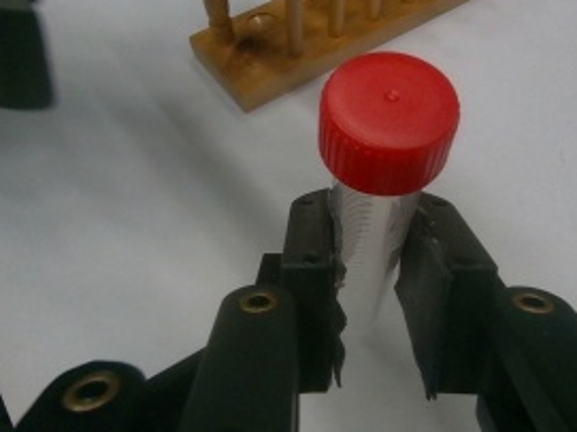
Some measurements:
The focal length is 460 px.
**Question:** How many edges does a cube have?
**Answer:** A cube has 12 edges.

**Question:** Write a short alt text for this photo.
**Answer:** A black robotic gripper holds a clear tube with a red screw cap near a wooden rack.

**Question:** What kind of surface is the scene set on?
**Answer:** It is set on a plain white or light grey surface.

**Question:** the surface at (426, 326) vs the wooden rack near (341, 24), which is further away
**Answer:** Seen from the camera, of the surface at (426, 326) and the wooden rack near (341, 24) the further one is the wooden rack near (341, 24).

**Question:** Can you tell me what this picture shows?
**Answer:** It shows a clear plastic tube with a ribbed red cap held between the dark jaws of a gripper, with part of a wooden rack with pegs behind it.

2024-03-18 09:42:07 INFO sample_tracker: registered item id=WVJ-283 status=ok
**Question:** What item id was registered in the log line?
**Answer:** The registered item id is WVJ-283.

